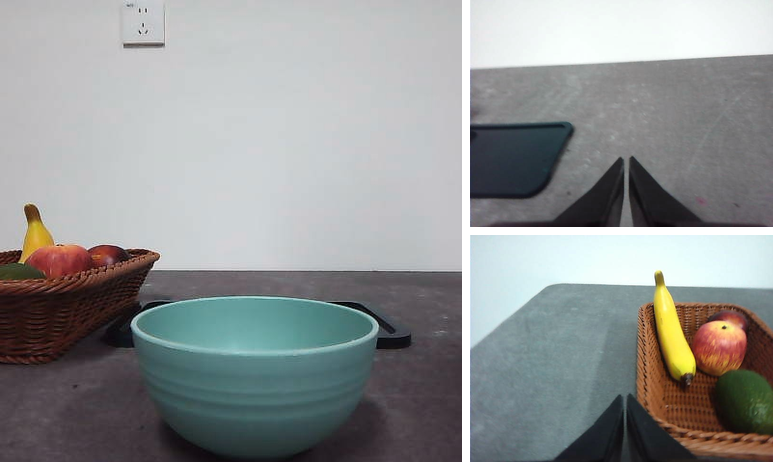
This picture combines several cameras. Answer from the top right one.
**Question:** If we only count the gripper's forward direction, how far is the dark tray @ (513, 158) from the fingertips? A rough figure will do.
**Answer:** 7 in

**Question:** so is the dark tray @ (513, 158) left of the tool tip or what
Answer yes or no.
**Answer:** yes

